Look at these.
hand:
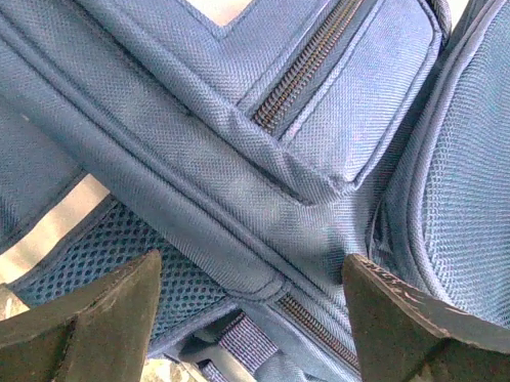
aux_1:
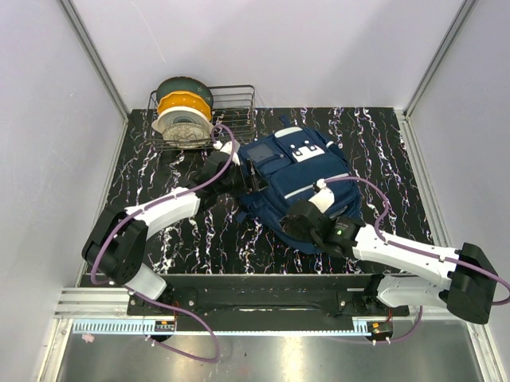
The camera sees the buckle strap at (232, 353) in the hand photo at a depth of 0.150 m.
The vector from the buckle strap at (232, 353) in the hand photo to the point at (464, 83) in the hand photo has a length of 0.140 m.
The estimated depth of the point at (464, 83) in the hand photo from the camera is 0.159 m.
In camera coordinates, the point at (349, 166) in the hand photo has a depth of 0.132 m.
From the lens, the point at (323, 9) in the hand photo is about 0.135 m away.
